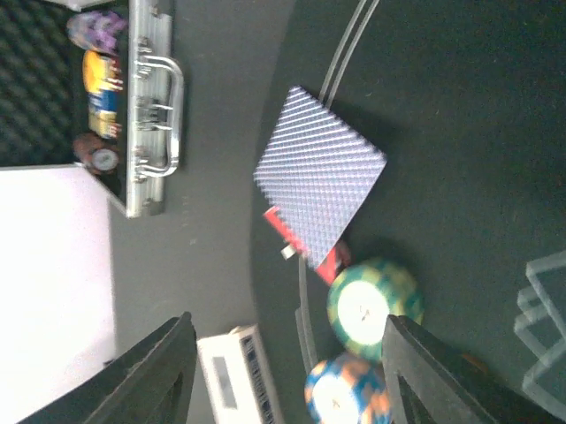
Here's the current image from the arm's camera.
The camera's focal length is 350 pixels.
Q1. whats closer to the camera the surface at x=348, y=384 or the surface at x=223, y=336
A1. The surface at x=348, y=384

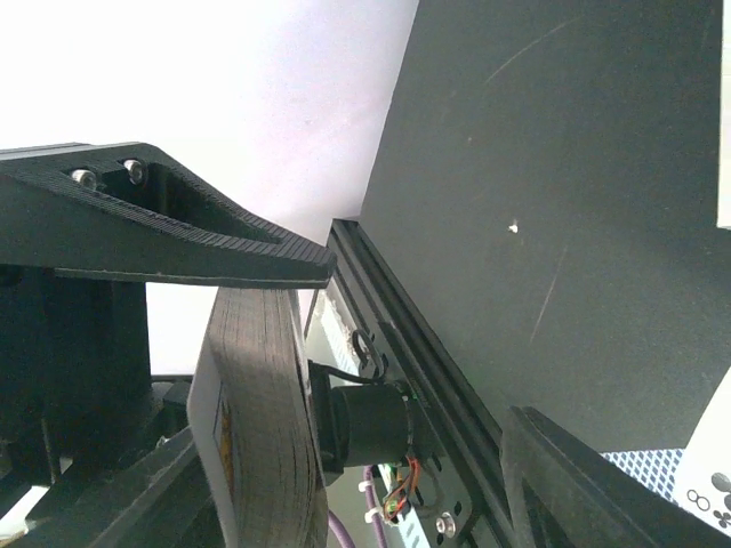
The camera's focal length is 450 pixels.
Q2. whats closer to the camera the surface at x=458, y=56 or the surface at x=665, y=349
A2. The surface at x=665, y=349

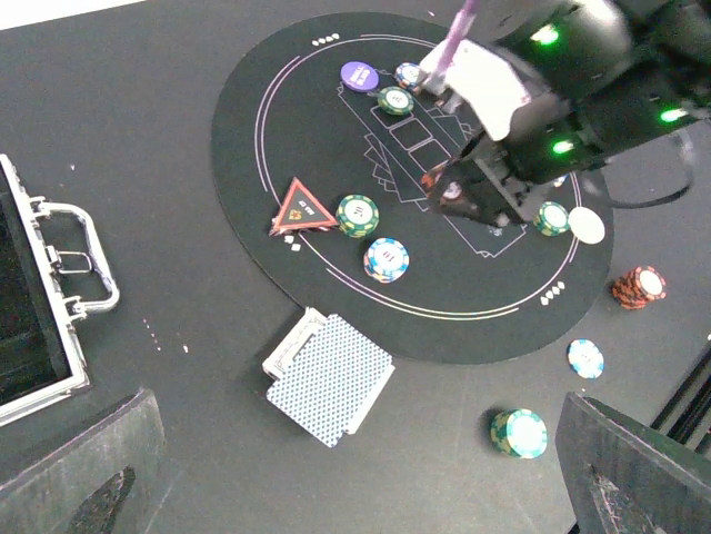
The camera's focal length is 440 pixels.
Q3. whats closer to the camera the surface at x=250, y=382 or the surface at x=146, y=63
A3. The surface at x=250, y=382

